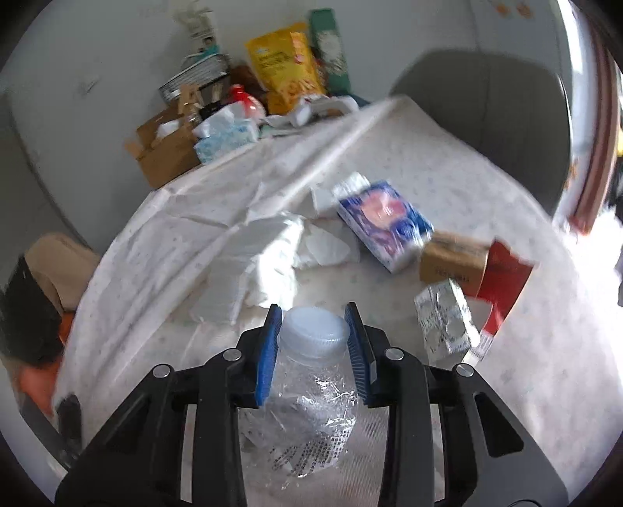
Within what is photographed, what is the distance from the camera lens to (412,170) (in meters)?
0.266

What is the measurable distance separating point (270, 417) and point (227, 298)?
0.083m

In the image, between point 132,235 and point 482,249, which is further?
point 132,235

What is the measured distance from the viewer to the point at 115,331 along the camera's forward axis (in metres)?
0.212

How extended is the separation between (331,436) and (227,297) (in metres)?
0.111

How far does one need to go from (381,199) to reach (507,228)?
0.424 feet

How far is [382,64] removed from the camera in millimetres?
731

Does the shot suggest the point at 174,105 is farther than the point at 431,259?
Yes

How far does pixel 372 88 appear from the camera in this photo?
2.646 feet

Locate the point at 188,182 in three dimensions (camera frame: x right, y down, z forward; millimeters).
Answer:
(-247, -135, 422)

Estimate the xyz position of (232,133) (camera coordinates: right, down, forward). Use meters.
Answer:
(-0.170, -0.250, 0.454)

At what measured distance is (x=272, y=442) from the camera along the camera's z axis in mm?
106

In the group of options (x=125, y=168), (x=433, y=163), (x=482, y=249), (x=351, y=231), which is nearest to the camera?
(x=482, y=249)

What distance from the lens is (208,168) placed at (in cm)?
42.8

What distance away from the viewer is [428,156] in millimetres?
281

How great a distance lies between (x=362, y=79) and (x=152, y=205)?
884mm

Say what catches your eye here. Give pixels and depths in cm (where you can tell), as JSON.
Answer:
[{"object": "crushed clear bottle", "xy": [312, 390]}, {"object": "table", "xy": [448, 187], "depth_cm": 22.7}]

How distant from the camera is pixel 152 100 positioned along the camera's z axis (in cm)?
71.1
